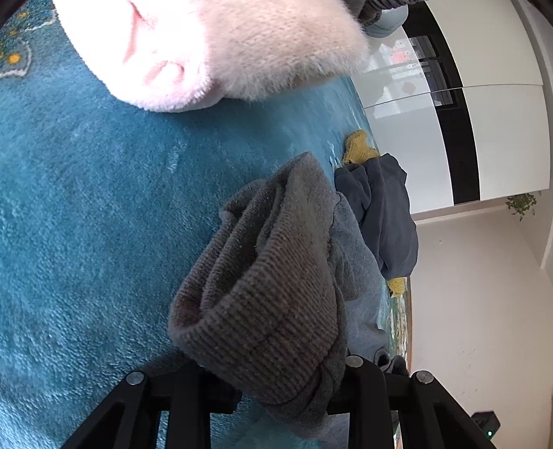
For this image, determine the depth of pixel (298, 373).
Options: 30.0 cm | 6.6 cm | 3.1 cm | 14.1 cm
6.6 cm
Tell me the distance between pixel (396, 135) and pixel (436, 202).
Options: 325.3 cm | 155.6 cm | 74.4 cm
74.4 cm
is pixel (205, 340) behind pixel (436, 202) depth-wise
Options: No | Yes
No
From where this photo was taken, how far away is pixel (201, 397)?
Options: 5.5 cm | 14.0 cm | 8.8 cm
5.5 cm
